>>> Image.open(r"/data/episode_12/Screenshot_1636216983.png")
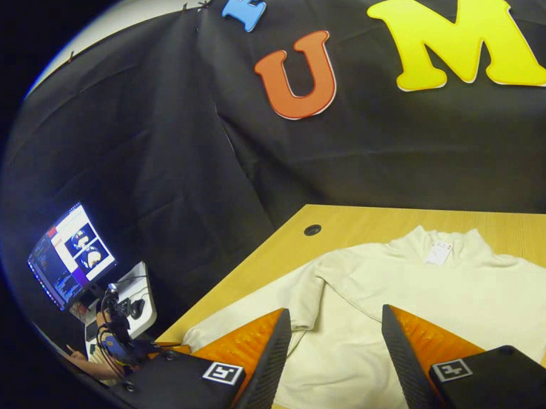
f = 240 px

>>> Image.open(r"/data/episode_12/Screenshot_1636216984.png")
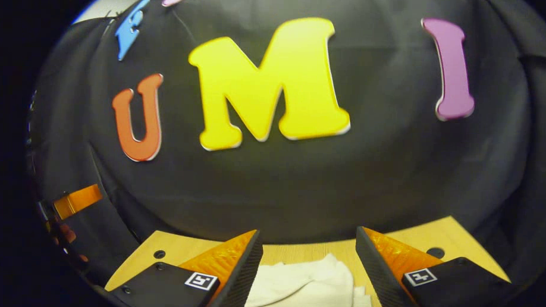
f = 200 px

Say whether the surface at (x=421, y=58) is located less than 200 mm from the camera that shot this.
no
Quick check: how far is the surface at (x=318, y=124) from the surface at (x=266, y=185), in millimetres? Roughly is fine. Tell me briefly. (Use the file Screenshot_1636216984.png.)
Roughly 208 mm in a straight line.
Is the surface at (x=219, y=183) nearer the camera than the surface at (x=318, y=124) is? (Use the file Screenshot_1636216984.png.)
no
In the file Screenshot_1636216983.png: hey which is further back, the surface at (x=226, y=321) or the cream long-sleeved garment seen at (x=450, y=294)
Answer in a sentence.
I'd go with the surface at (x=226, y=321).
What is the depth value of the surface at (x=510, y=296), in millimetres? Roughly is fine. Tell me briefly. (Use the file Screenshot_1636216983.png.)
183 mm or so.
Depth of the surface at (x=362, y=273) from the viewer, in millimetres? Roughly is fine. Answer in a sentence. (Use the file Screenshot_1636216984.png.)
I'd estimate 334 mm.
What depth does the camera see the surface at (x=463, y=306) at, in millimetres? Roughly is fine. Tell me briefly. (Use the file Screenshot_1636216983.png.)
Depth: 231 mm.
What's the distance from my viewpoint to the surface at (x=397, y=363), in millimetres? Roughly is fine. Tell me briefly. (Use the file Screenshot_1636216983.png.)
Estimated at 77 mm.
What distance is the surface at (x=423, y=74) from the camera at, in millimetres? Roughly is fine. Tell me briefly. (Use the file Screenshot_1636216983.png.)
About 358 mm.
